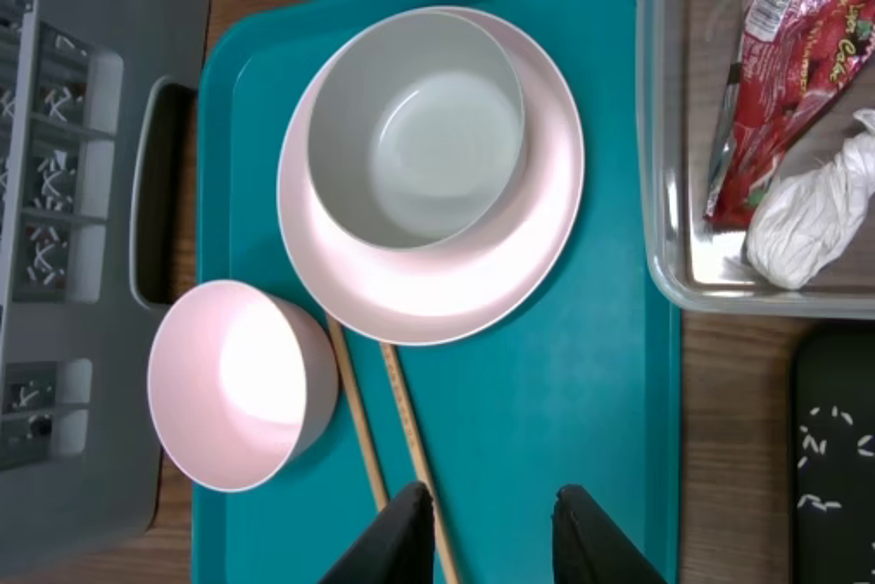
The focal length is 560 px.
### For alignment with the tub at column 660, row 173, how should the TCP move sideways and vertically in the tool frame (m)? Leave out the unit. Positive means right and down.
[+0.058, -0.033]

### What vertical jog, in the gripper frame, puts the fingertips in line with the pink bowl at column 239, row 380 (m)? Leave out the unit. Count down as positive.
+0.124

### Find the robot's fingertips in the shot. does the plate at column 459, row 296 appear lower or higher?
higher

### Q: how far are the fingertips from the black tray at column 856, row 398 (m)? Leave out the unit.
0.230

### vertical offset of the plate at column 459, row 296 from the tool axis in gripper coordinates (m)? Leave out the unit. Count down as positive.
+0.053

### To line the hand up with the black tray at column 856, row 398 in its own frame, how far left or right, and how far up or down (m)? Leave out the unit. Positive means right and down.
[+0.166, +0.071]

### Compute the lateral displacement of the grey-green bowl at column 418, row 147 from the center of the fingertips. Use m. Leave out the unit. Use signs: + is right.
-0.043

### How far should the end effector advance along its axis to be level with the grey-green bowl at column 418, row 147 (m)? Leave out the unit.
0.260

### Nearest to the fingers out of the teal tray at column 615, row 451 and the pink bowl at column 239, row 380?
teal tray

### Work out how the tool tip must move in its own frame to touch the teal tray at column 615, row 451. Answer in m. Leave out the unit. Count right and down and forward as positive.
[+0.063, +0.116, +0.161]

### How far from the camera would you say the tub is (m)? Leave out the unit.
0.194

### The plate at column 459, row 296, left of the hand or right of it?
left

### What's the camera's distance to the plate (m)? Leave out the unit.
0.313

